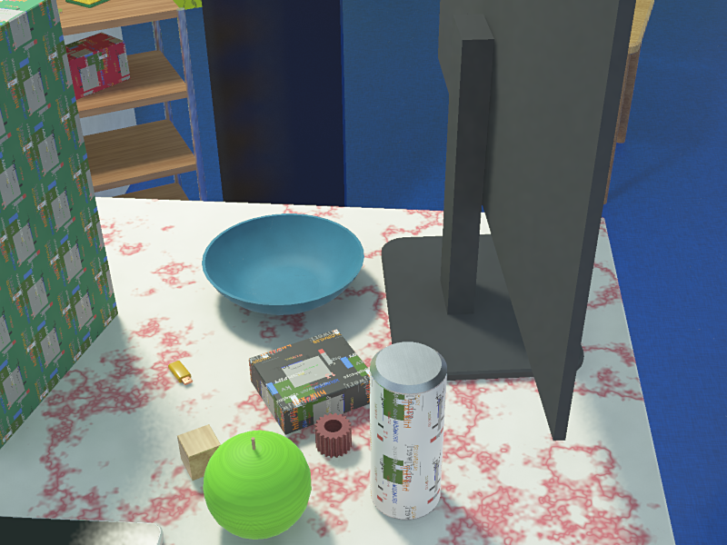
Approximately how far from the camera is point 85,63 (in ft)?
5.60

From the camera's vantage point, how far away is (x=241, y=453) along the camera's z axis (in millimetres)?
669

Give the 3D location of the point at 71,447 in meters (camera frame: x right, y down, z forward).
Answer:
(-0.237, 0.142, 0.773)

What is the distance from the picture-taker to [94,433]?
785 mm

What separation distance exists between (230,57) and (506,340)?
1.41 m

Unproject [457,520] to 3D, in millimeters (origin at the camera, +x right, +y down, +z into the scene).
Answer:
(70, 184, 709)

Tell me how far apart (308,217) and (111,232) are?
0.22m

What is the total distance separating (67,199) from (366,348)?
0.959ft

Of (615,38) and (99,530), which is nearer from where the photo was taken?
(615,38)

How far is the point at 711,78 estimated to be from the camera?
327.9 centimetres

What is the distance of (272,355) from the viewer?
32.34 inches

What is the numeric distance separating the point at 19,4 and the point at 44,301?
0.24 meters

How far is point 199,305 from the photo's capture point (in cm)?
92.7

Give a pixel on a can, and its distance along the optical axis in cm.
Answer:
[406, 429], 65.0 cm

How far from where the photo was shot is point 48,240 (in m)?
0.78

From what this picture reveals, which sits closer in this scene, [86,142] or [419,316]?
[419,316]

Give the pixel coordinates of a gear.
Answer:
(333, 435)

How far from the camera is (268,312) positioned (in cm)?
88.1

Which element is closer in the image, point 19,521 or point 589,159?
point 589,159
